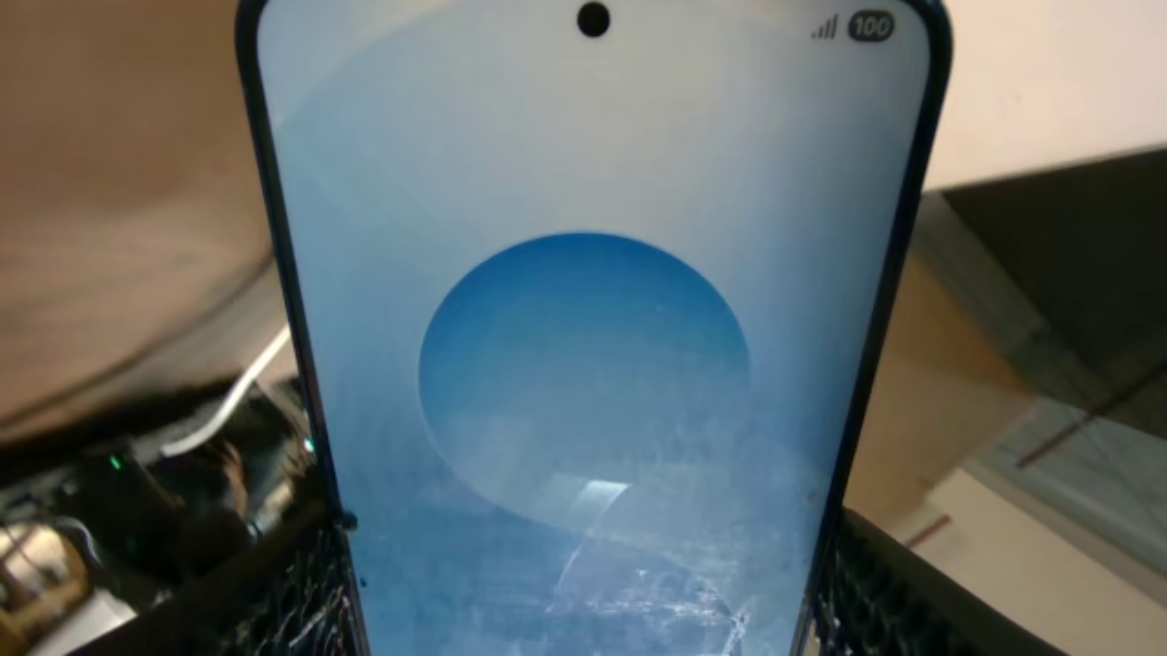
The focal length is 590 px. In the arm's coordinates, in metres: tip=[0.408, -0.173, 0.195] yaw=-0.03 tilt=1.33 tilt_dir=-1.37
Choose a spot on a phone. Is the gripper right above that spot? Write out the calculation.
Phone: pixel (593, 184)
Spot straight below the gripper: (581, 538)
Offset right in the picture ≈ 0.036 m
Offset up in the picture ≈ 0.019 m
Picture right, in the arm's axes = (cos(yaw), sin(yaw)) = (cos(-0.03), sin(-0.03)) = (1.000, -0.030)
Picture up, in the arm's axes = (-sin(yaw), cos(yaw)) = (0.030, 1.000)
Move = offset right × picture right + offset up × picture up = 0.036 × (1.000, -0.030) + 0.019 × (0.030, 1.000) = (0.037, 0.018) m
New position = tip + move = (0.408, -0.173) + (0.037, 0.018) = (0.445, -0.155) m
Length of the move = √(0.037² + 0.018²) = 0.041 m
Lined up (within 0.02 m)? 0.041 ≥ 0.02, so no
